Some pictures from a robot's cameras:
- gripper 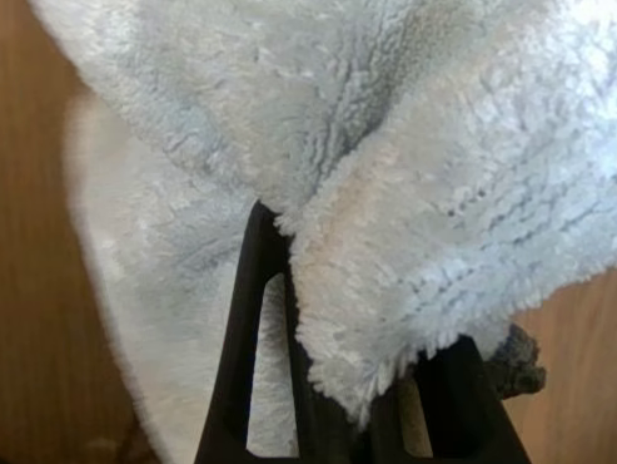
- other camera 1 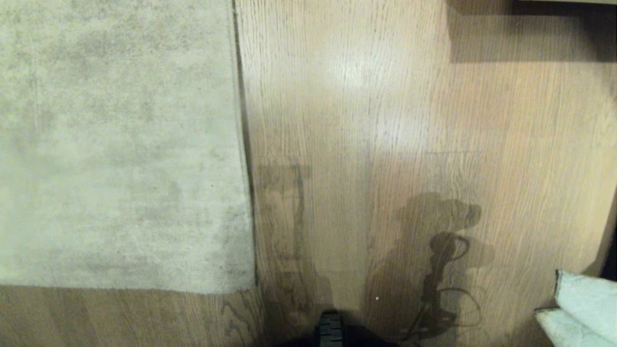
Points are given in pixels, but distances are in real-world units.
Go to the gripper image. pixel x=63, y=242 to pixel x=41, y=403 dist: 0.12 m.
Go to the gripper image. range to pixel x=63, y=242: 0.48 m.
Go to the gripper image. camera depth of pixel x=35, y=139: 0.46 m.
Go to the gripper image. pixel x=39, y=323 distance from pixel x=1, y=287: 0.03 m.
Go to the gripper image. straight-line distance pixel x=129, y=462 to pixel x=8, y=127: 0.24 m.
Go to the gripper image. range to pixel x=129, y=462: 0.54 m.
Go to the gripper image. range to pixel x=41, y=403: 0.52 m.
